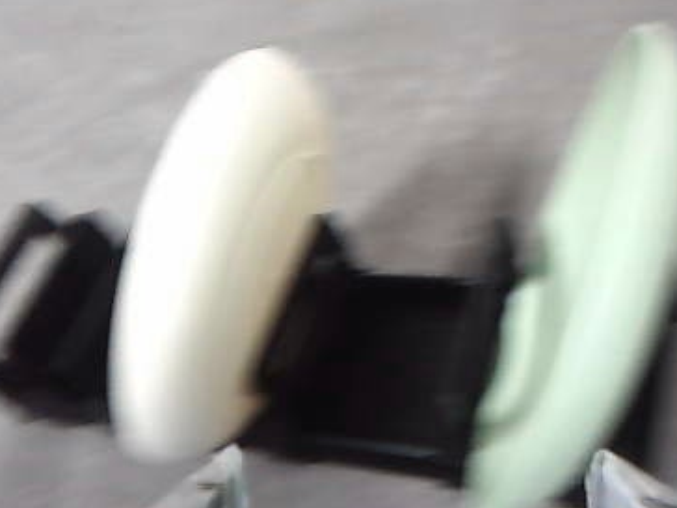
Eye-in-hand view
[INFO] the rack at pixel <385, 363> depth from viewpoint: 17.7 in.
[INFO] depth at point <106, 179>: 26.7 in.
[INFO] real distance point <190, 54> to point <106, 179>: 5.5 in.
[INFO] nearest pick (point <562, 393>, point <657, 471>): Point <562, 393>.
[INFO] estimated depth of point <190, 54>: 29.2 in.
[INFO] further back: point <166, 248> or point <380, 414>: Point <380, 414>.
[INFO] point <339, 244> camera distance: 17.8 in.
